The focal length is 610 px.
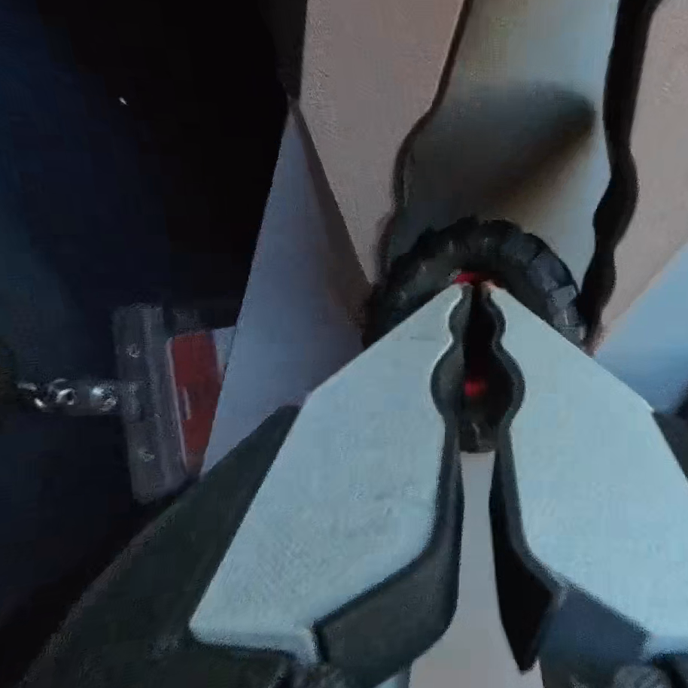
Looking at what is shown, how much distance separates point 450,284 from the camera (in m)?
0.138

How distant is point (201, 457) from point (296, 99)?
176mm

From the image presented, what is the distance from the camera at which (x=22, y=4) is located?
26.4cm

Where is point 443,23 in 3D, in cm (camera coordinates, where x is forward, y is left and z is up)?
(10.0, -1.8, 5.3)

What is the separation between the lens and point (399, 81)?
0.356ft

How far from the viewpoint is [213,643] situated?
0.067 metres

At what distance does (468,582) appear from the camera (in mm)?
168

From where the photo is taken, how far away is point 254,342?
0.587 feet

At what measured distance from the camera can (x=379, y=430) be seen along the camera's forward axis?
0.092 metres

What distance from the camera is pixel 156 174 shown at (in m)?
0.277

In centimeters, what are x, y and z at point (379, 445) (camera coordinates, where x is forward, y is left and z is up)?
(8.9, -0.7, -1.5)

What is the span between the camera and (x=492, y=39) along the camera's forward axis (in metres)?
0.162

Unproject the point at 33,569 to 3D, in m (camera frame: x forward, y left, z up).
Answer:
(0.233, 0.098, -0.076)
